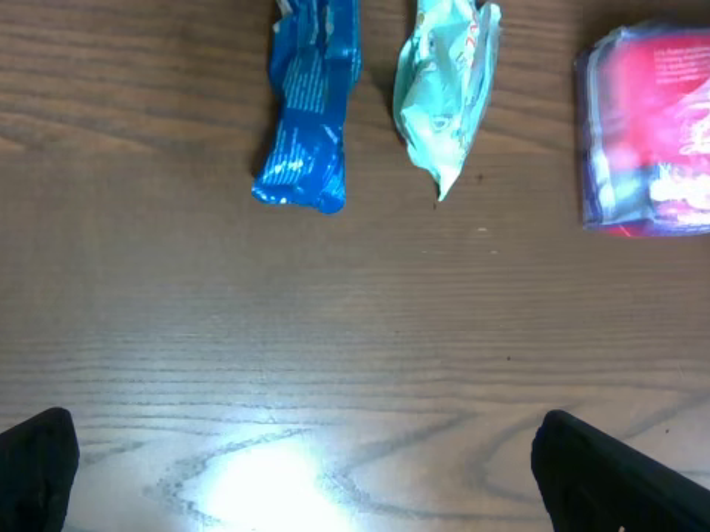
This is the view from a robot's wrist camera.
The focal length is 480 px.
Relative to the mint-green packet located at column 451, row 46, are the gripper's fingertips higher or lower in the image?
The gripper's fingertips are lower in the image.
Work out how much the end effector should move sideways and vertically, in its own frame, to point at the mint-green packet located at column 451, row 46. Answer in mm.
It's 88 mm to the right and 65 mm up.
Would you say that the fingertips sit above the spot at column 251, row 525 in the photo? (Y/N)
Y.
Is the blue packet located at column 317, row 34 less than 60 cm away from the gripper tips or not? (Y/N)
Y
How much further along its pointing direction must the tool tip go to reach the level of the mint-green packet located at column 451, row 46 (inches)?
9.5 in forward.
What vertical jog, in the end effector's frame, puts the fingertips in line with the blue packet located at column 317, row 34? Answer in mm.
The up/down move of the end effector in its own frame that lines it up with the blue packet located at column 317, row 34 is 71 mm up.
